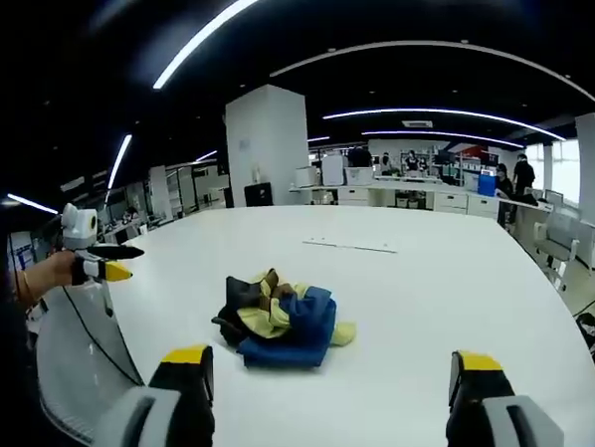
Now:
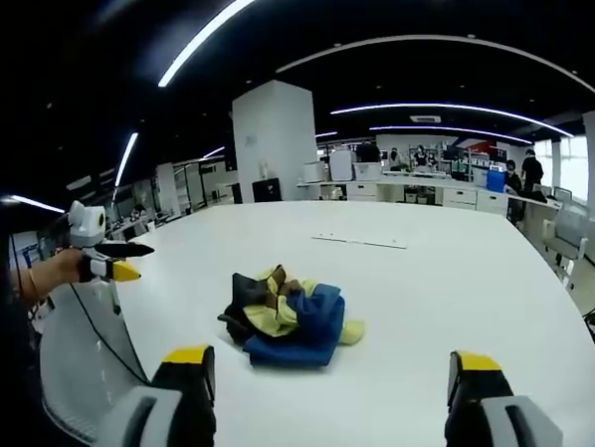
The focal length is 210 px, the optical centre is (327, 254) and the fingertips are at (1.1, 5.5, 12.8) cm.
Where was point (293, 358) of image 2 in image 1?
[286, 359]
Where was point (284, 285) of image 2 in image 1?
[276, 288]
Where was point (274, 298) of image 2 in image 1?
[267, 300]
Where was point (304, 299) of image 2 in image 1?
[296, 301]
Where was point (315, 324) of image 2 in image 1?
[308, 325]
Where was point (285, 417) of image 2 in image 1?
[279, 417]
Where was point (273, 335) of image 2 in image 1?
[266, 336]
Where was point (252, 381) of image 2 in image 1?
[246, 382]
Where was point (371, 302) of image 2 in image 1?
[363, 304]
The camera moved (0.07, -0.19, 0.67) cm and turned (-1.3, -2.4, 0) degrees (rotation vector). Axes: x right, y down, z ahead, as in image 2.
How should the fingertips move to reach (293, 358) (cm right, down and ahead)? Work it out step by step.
In image 1: (286, 359)
Lens distortion: too large to triangulate
Depth ≈ 22.8 cm
Right of the camera ≈ -4.1 cm
Down from the camera ≈ 12.5 cm
From the fingertips = (right, down, depth) - fingertips = (-4.1, 12.5, 22.8) - (1.1, 5.5, 12.8) = (-5.2, 7.0, 10.0) cm
Would closing now pinch that exact spot? no
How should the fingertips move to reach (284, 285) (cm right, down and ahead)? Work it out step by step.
In image 1: (276, 288)
Lens distortion: small
Without the rotation = (276, 288) rotated by (1.3, 2.4, 0) degrees = (285, 283)
Shift in y = 283 - 285 = -2 px, too small to triangulate
Depth ≈ 28.5 cm
Right of the camera ≈ -6.0 cm
Down from the camera ≈ 4.2 cm
From the fingertips = (right, down, depth) - fingertips = (-6.0, 4.2, 28.5) - (1.1, 5.5, 12.8) = (-7.1, -1.3, 15.7) cm
Would closing now pinch that exact spot? no
